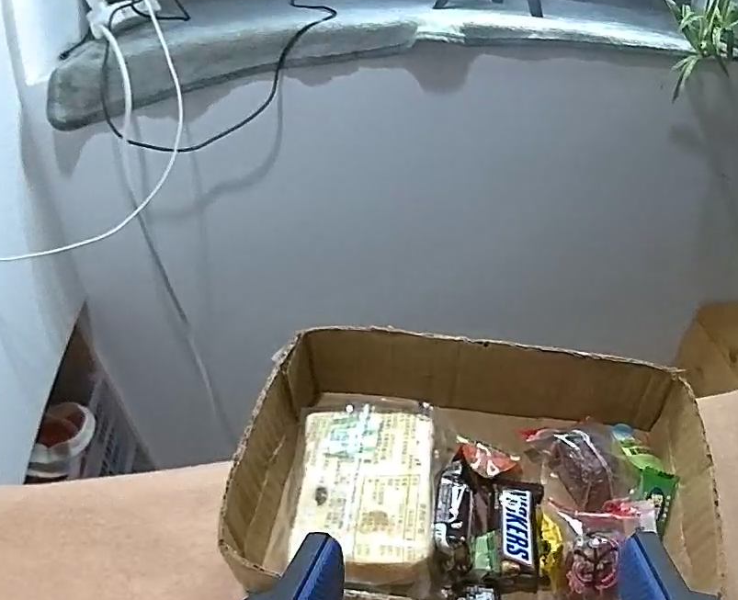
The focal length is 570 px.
Camera-to-open cardboard box at (705, 485) range? Answer in cm.
Answer: About 25.9 cm
distance the open cardboard box at (705, 485) and the pale cracker packet at (365, 494)
Answer in cm.
Answer: About 19.2 cm
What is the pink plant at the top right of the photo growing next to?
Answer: The plant is green, not pink.
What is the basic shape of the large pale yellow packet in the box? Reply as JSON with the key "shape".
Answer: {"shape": "rectangular"}
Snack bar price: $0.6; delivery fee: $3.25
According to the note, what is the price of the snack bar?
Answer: The snack bar costs $0.6.
Estimate the distance from the camera to the pale cracker packet at (365, 494). Answer in cm.
Answer: About 29.4 cm
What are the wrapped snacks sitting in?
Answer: An open cardboard box
the spot at pixel (289, 390) vs the green packet at (654, 485), which is further away
Answer: The spot at pixel (289, 390)
